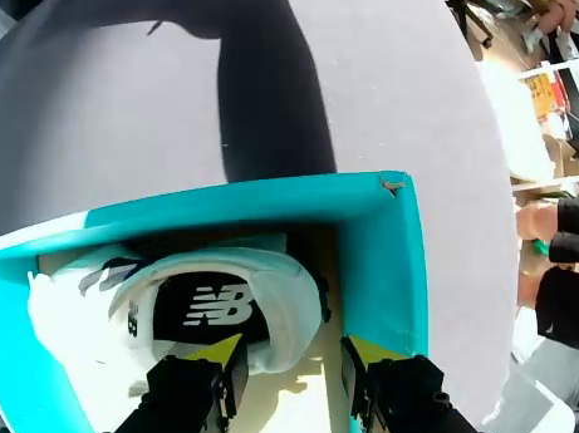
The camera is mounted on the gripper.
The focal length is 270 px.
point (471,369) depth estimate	22.9 centimeters
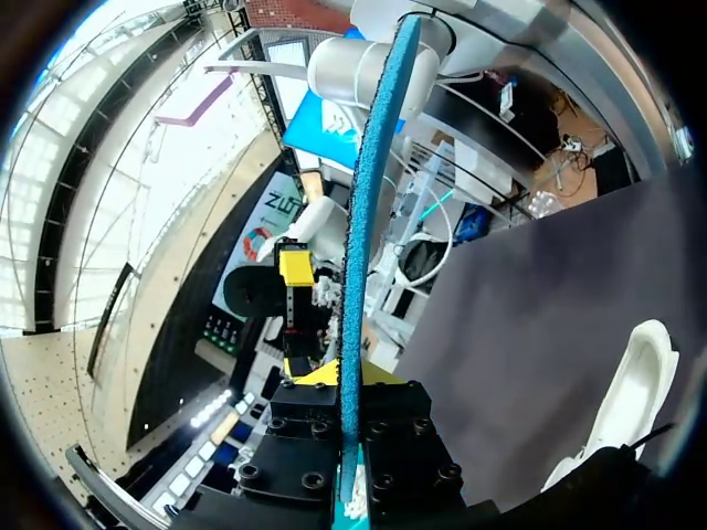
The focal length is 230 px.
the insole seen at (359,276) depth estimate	6.8 centimeters
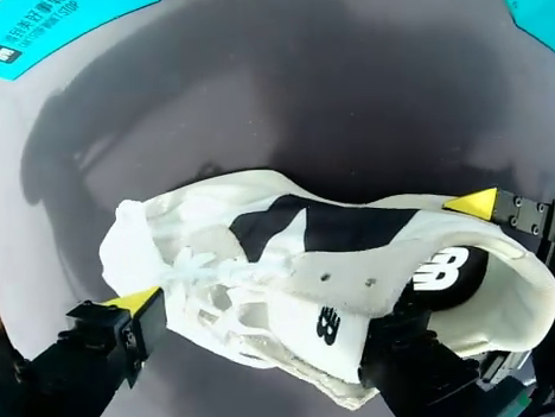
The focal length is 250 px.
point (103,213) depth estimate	20.1 centimeters
